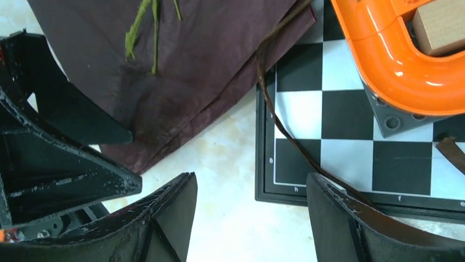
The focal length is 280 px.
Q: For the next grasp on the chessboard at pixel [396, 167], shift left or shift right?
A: Right
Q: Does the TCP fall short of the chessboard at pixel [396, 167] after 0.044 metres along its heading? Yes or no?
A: No
